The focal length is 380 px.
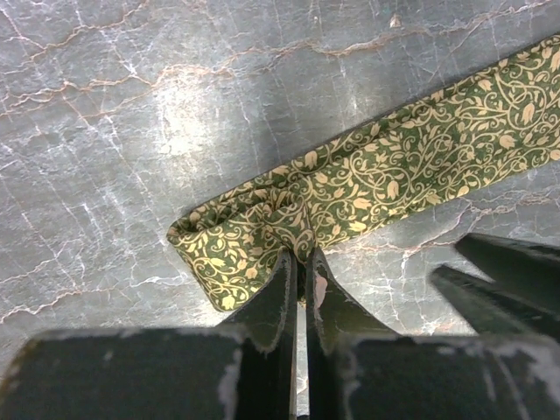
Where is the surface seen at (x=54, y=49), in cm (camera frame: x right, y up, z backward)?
(-8.5, 6.1, -14.8)

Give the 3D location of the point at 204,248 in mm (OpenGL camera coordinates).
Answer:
(-29, -15, -150)

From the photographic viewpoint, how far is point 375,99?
15.6cm

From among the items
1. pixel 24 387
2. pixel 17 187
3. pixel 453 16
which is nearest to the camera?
pixel 24 387

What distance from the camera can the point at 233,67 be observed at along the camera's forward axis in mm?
151

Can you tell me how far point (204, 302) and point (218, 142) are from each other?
0.267ft

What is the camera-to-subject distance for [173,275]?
0.610 feet

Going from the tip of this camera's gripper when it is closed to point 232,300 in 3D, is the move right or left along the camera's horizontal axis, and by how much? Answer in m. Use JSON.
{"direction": "left", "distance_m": 0.028}

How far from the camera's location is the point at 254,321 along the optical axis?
80 millimetres

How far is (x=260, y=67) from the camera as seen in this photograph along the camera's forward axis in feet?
0.496

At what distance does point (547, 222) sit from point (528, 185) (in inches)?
0.96

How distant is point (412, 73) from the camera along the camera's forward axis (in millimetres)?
152

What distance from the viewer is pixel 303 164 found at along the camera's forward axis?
16.2cm

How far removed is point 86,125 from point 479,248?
6.36 inches

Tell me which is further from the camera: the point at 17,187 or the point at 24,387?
the point at 17,187

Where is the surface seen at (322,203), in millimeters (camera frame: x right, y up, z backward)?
(18, 3, -160)

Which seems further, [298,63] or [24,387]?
[298,63]

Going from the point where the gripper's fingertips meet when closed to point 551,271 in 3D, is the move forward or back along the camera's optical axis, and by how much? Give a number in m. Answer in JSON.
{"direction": "back", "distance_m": 0.039}

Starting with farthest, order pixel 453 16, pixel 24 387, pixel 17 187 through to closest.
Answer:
pixel 17 187
pixel 453 16
pixel 24 387

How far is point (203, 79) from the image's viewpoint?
0.500 ft

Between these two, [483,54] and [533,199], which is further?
[533,199]

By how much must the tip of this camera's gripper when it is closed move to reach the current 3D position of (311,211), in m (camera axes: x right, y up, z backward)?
(0.004, 0.018, -0.013)

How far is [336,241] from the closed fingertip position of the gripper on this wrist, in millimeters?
27

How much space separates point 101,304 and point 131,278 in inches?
0.87

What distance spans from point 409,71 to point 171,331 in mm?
149

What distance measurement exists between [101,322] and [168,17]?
0.479 ft

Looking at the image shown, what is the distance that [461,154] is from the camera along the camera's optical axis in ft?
0.502
